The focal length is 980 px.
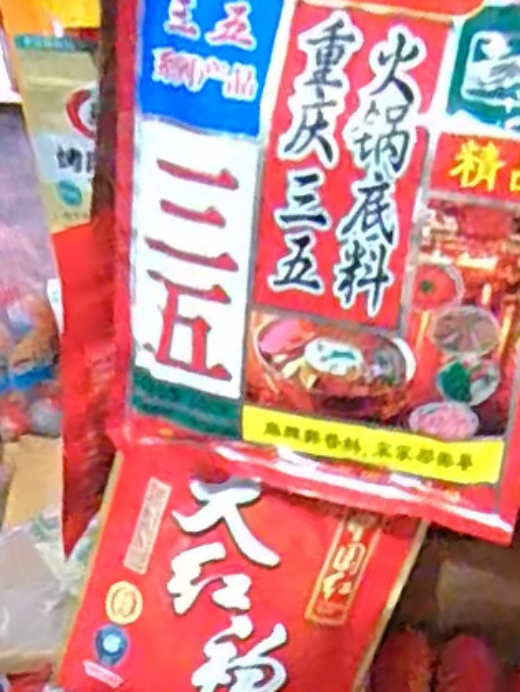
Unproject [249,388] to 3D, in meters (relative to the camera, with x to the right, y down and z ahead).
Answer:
(-0.004, 0.018, 0.400)

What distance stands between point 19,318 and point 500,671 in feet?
2.35

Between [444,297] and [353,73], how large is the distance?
8.7 cm

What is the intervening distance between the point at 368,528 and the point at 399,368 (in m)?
0.17

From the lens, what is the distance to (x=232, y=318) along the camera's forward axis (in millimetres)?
393

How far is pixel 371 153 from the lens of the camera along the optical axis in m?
0.36

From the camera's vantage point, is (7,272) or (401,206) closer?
(401,206)

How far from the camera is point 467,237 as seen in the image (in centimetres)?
35.8

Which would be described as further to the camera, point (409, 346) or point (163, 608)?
point (163, 608)

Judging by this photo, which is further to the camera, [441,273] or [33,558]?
[33,558]

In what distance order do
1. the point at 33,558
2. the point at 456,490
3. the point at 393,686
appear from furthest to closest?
the point at 33,558
the point at 393,686
the point at 456,490

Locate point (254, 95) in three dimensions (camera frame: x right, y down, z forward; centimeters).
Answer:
(-0.1, -9.0, 36.5)

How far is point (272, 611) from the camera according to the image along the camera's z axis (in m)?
0.54

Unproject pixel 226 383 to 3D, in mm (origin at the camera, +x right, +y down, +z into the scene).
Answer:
(-14, 16, 404)

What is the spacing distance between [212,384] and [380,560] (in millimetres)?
177

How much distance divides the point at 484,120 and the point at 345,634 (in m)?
0.31

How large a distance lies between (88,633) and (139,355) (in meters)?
0.23

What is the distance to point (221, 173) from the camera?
0.38m

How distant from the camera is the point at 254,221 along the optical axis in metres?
0.37

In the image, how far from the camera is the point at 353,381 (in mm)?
389

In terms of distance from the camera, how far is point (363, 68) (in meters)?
0.36

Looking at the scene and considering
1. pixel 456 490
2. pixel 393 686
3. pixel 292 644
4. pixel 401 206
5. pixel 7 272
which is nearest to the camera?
pixel 401 206

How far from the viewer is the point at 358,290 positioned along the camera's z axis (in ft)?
1.23
